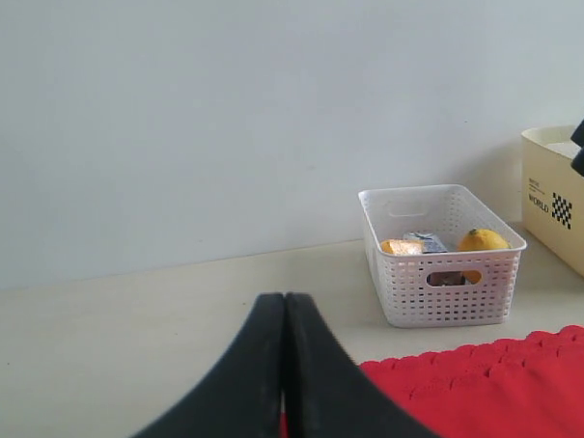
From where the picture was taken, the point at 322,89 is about 22.1 inches away.
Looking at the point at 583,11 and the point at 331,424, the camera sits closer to the point at 331,424.
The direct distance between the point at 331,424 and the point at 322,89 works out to 20.9 inches.
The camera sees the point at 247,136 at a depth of 22.6 inches.
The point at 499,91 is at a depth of 23.3 inches.
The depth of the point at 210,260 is 24.8 inches.
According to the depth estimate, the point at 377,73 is 22.2 inches from the camera.
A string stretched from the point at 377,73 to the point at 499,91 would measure 6.2 inches.
